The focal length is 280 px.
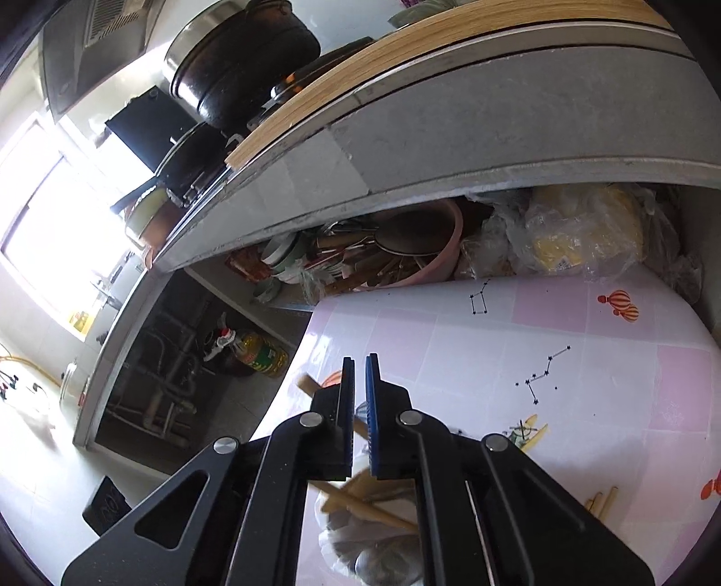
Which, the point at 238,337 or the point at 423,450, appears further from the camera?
the point at 238,337

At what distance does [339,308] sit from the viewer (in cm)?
49.8

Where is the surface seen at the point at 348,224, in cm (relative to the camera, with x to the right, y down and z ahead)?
(-2.2, -18.3, 67.4)

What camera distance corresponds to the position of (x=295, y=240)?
2.600 feet

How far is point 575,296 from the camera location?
0.261 m

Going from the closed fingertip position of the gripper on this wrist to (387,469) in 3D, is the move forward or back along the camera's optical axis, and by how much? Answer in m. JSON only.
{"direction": "back", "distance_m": 0.063}

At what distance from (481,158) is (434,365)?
0.882ft

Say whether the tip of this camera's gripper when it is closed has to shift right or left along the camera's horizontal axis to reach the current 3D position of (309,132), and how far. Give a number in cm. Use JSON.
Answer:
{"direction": "left", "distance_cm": 3.2}

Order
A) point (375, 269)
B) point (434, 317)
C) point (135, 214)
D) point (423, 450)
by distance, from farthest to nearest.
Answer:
point (135, 214) → point (375, 269) → point (434, 317) → point (423, 450)

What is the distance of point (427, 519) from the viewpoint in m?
0.044

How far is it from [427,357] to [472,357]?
6.0 cm

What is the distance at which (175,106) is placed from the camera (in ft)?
2.622

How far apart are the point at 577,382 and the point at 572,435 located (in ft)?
0.189

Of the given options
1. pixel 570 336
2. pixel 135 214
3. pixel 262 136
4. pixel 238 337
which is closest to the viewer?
pixel 262 136

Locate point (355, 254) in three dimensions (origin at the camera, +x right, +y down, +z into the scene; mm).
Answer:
(-5, -97, 605)

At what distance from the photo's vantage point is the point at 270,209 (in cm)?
24.9

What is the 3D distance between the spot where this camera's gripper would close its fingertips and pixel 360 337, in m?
0.307

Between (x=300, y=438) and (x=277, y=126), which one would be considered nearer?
(x=300, y=438)

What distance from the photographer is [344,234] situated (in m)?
0.651

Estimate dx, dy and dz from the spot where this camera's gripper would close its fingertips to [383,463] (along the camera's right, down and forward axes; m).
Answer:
(0.006, 0.009, -0.063)

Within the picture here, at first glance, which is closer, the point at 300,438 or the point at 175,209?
the point at 300,438

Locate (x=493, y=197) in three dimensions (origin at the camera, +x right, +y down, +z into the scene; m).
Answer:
(0.231, -0.170, 0.409)

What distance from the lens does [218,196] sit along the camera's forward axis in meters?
0.268

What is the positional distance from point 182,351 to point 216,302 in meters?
0.364

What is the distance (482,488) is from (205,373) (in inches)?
68.50

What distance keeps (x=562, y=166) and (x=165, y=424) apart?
201.4 centimetres

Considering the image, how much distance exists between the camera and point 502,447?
61 millimetres
